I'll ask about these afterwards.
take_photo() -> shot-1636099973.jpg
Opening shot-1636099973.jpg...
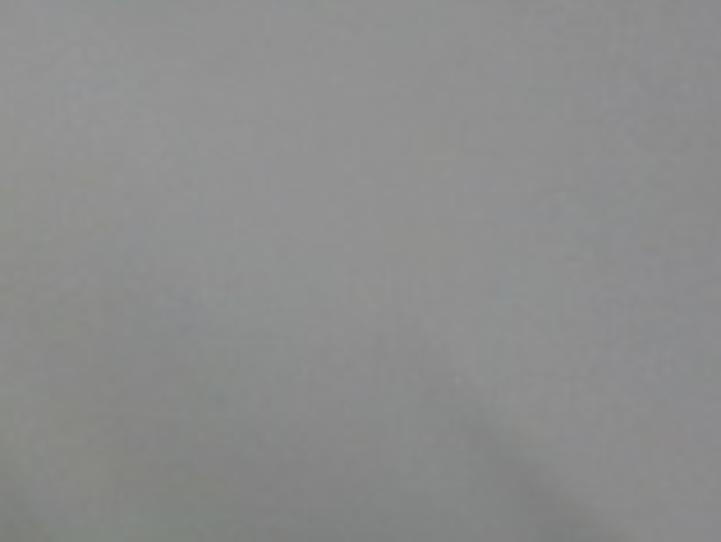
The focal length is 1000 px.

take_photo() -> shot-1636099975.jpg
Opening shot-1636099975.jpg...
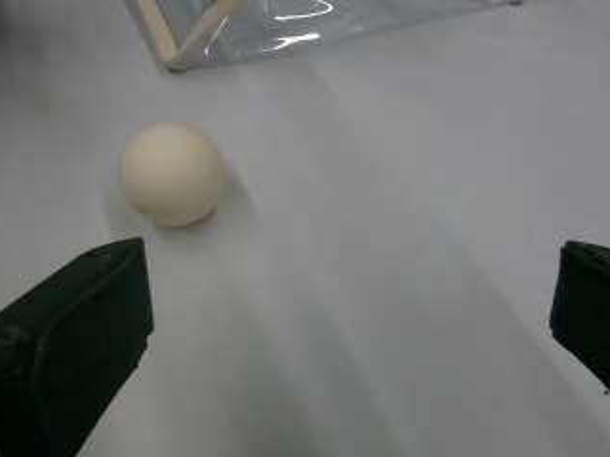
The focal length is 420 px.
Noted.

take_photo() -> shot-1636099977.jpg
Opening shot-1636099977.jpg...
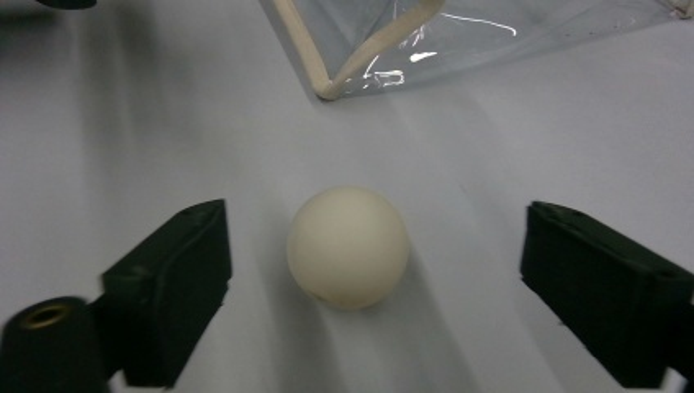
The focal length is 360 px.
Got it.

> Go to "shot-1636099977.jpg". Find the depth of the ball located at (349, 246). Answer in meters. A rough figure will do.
0.10 metres
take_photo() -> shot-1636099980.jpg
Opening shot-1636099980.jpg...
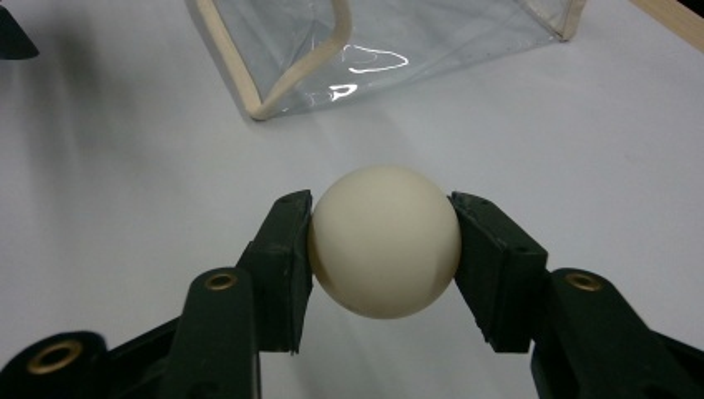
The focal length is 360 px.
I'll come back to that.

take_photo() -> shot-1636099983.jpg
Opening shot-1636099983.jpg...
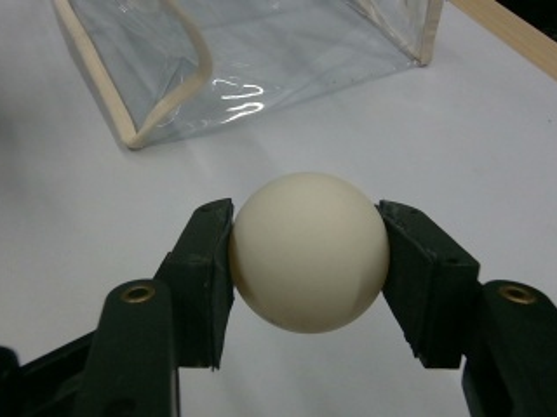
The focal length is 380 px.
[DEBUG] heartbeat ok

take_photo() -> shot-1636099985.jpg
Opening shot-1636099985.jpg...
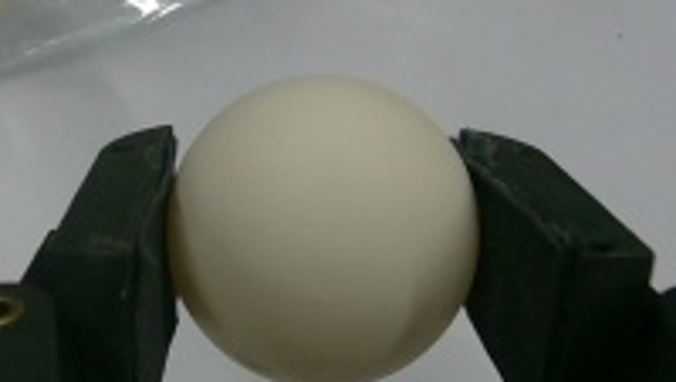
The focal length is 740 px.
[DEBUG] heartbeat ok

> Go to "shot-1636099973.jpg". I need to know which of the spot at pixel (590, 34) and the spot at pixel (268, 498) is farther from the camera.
the spot at pixel (590, 34)
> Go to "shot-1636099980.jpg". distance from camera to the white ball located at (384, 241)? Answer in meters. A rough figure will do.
0.07 metres
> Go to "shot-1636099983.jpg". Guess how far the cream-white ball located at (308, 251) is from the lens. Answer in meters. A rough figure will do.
0.07 metres
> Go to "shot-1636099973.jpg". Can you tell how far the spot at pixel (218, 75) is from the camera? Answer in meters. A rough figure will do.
0.24 metres
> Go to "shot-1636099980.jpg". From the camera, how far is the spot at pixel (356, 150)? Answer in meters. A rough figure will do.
0.20 metres
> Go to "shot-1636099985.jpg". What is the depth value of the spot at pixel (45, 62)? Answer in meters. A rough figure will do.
0.26 metres
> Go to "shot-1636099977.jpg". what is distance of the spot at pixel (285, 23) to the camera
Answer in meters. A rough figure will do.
0.20 metres
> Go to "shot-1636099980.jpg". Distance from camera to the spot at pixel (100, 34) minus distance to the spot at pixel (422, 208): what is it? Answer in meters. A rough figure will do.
0.16 metres
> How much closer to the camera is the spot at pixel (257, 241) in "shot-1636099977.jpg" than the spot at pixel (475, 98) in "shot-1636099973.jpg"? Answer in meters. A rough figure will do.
0.12 metres
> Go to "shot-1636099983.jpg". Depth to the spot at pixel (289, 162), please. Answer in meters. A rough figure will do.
0.24 metres
